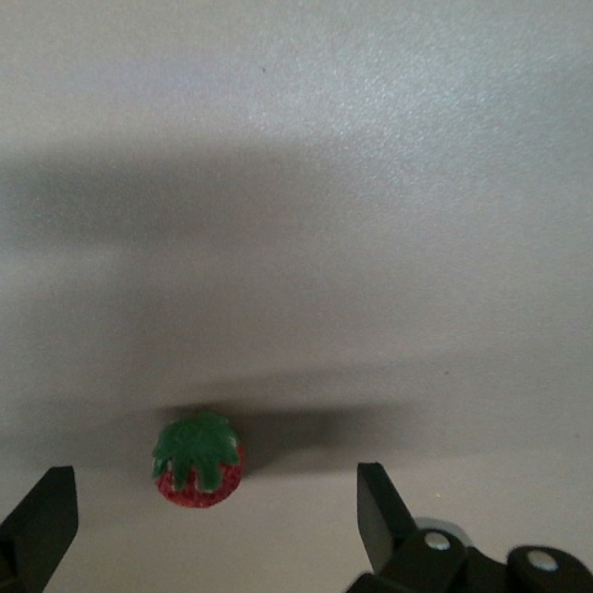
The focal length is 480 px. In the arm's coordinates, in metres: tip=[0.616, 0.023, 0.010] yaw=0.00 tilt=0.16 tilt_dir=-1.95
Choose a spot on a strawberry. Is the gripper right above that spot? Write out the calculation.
Strawberry: at (198, 466)
Where the gripper would land: (217, 472)
Gap right in the picture: about -0.006 m
Gap up in the picture: about 0.006 m
Picture right, in the arm's axes = (cos(yaw), sin(yaw)) = (cos(0.00), sin(0.00)) = (1.000, 0.000)
Picture up, in the arm's axes = (-sin(yaw), cos(yaw)) = (0.000, 1.000)
Move = gap right * picture right + gap up * picture up = -0.006 * (1.000, 0.000) + 0.006 * (0.000, 1.000) = (-0.006, 0.006) m
Target = tip + move = (0.616, 0.023) + (-0.006, 0.006) = (0.610, 0.029) m
Distance to move = sqrt((-0.006)^2 + 0.006^2) = 0.008 m
Lined up (within 0.02 m)? 0.008 < 0.02, so yes
